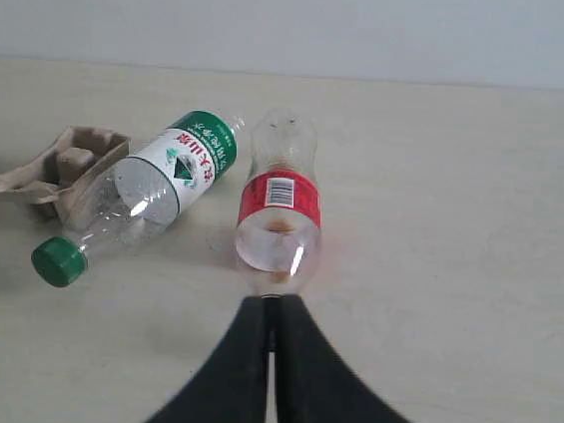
Q: what is distance between the red-label bottle at (278, 205) and the green-label bottle at (158, 195)
Use millimeters.
A: 97
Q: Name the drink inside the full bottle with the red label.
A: None; that bottle looks empty.
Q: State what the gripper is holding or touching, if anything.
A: The gripper doesn't appear to be holding anything.
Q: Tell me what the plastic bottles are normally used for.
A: They are normally used for holding drinks.
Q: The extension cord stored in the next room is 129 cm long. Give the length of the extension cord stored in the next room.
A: The extension cord is 129 cm long.
